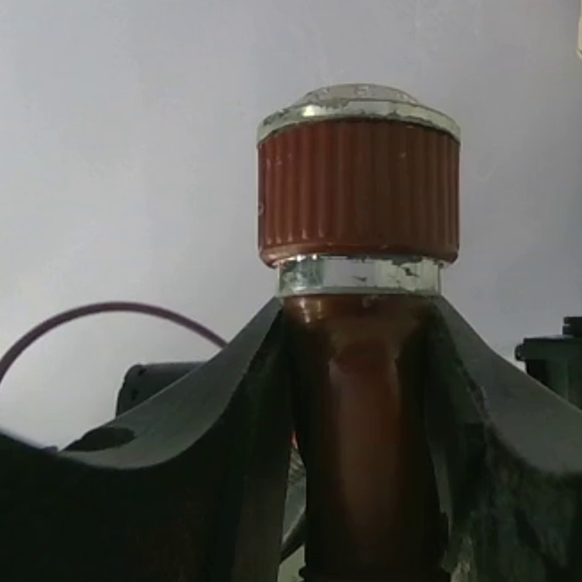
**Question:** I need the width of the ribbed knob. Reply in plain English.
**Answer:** Close to 34 mm.

